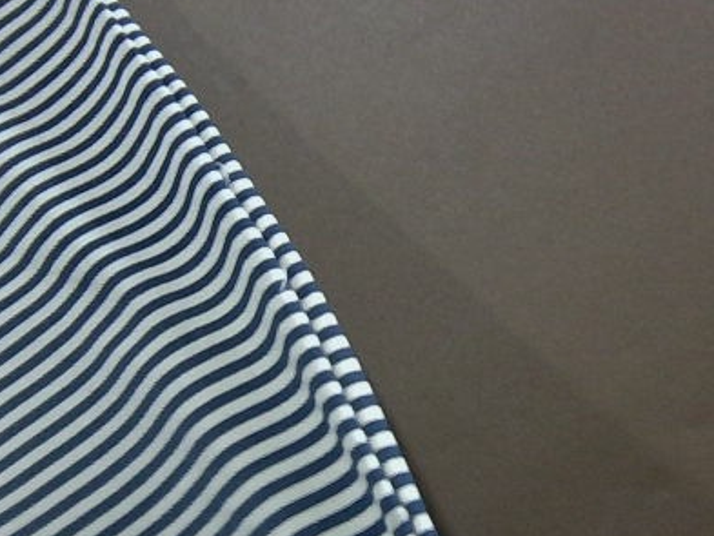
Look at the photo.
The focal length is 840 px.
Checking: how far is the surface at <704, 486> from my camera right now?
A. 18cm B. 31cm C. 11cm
A. 18cm
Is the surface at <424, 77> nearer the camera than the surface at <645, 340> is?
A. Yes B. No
B. No
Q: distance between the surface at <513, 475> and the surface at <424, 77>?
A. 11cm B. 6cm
A. 11cm
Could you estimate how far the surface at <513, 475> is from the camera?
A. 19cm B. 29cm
A. 19cm
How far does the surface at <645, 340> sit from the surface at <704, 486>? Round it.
4cm.
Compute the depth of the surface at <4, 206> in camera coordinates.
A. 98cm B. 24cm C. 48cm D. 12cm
B. 24cm
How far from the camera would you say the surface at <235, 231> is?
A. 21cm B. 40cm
A. 21cm
